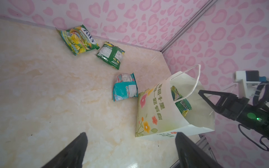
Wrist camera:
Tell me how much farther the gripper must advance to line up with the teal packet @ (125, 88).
0.347 metres
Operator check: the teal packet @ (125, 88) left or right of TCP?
Left
